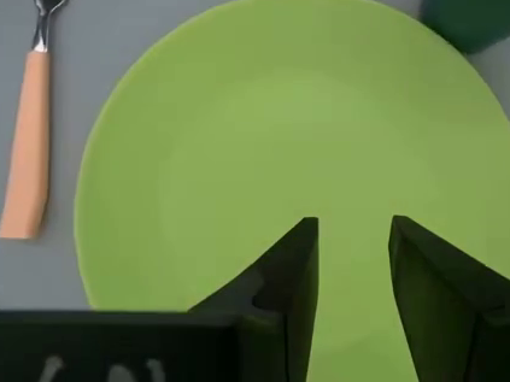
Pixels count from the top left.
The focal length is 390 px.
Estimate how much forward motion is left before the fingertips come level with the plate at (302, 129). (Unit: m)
Looking down the gripper's axis, the fingertips are behind the plate at (302, 129) by 0.124 metres.

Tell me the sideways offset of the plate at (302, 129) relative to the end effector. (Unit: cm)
The off-center distance of the plate at (302, 129) from the gripper centerline is 1.8 centimetres to the left.

